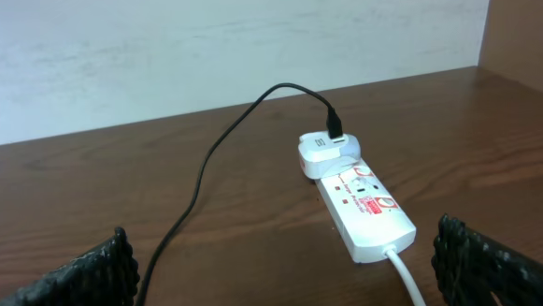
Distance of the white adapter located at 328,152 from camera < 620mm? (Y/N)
Y
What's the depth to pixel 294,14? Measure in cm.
Pixel 294,14 sits about 54.5cm away.
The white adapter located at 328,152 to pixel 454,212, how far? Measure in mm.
Looks like 143mm.
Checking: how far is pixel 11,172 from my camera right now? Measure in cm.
Estimated at 49.6cm.
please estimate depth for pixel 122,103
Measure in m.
Estimated at 0.581m.
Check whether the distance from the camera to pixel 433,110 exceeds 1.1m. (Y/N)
N
